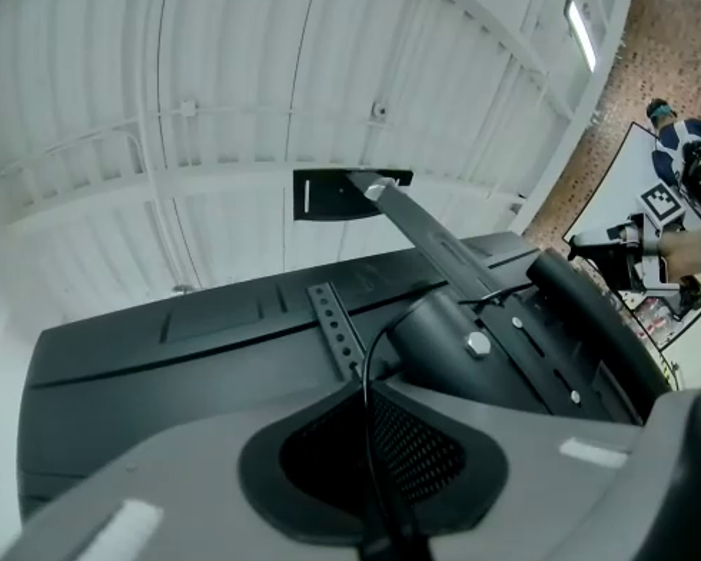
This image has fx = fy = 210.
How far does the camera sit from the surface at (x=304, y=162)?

approx. 1344 mm

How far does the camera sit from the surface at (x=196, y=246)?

approx. 1419 mm

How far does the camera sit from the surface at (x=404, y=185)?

approx. 452 mm

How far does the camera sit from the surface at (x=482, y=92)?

approx. 1346 mm

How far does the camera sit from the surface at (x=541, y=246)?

approx. 2583 mm

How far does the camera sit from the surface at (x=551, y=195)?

approx. 2315 mm

